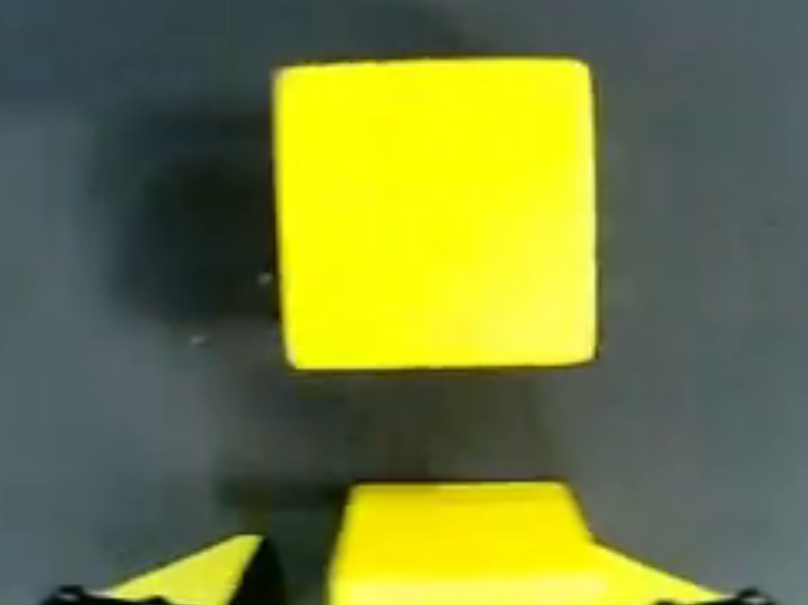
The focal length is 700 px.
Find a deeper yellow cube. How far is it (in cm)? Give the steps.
Pixel: (437, 181)
Opposite edges: (277, 214), (593, 214)
Span in the image = 593 − 277 = 316 px
Real span ≈ 3.0 cm
Depth = focal length × real span / span in the image = 700 × 3.0 / 316 = 6.6 cm
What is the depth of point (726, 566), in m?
0.102
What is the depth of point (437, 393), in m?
0.100
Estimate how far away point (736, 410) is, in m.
0.099
